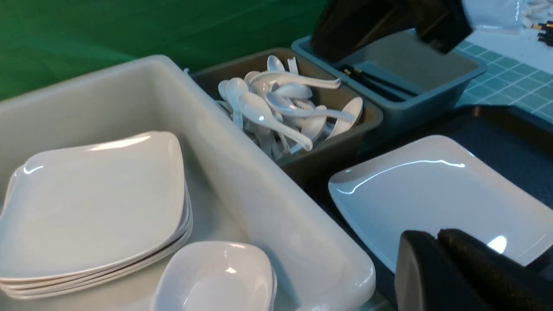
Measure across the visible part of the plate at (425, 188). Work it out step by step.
Physical size ≈ 26.8 cm
Edges: (337, 208), (532, 197)
Apparent size = √((532 - 337)² + (208 - 197)²) = 195 px
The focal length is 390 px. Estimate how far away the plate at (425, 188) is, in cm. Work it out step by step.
Depth = focal length × physical size / apparent size = 390 × 26.8 / 195 = 53.6 cm
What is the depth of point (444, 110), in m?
0.71
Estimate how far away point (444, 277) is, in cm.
9.1
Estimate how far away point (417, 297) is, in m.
0.10
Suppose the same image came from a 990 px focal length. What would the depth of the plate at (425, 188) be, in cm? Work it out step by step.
Depth = focal length × physical size / apparent size = 990 × 26.8 / 195 = 136.1 cm
